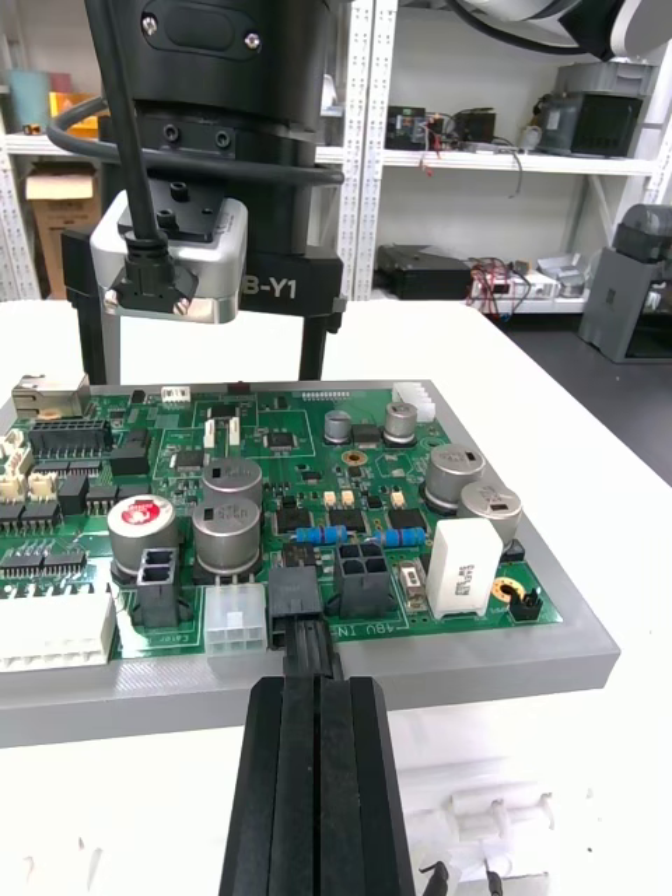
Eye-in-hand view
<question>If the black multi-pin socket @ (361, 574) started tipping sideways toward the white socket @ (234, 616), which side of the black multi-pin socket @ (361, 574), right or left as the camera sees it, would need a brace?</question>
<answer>Left</answer>
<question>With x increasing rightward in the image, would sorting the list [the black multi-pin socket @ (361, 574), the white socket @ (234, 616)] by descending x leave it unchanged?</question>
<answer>Yes</answer>
